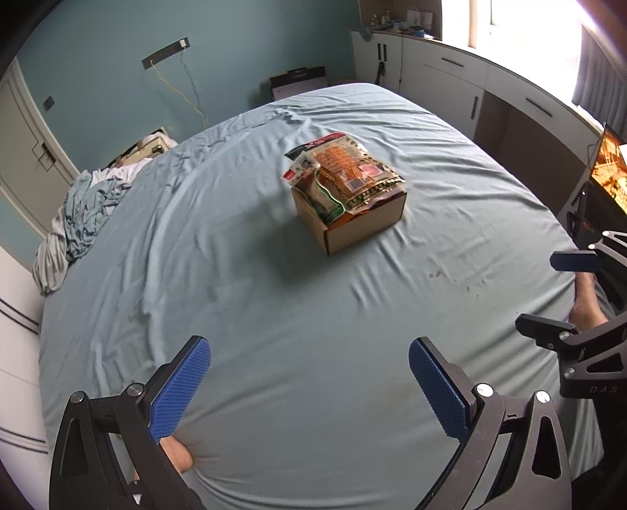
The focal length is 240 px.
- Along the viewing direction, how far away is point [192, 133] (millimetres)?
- 1427 mm
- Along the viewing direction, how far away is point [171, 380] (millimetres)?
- 74 mm
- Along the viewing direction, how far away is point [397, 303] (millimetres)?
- 373 mm
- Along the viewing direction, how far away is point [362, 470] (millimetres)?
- 247 mm
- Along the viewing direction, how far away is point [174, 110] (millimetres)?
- 1217 mm
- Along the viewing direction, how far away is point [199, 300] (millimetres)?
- 419 mm
